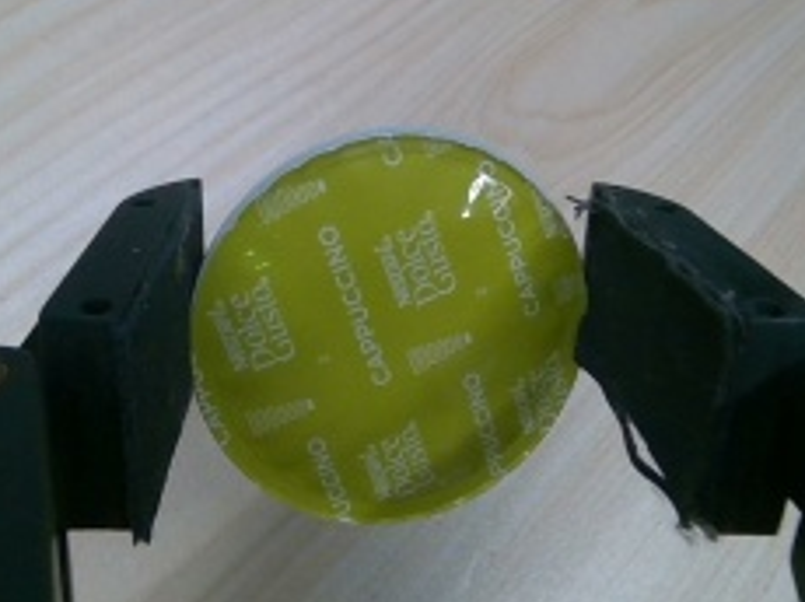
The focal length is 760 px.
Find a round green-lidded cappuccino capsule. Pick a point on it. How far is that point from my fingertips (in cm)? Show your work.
Where the fingertips would meet: at (397, 253), depth ≈ 11.4 cm
Round green-lidded cappuccino capsule: at (390, 295), depth ≈ 8.8 cm
Forward = object depth - fingertip depth = 8.8 - 11.4 = -2.6 cm
Right of the fingertips ≈ -0.3 cm
Down from the fingertips ≈ 0.3 cm
Straight-line distance = √(forward² + right² + down²) = √((-2.6)² + (-0.3)² + 0.3²) = 2.6 cm
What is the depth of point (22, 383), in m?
0.063
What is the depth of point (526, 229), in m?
0.090
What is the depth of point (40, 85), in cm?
19.6
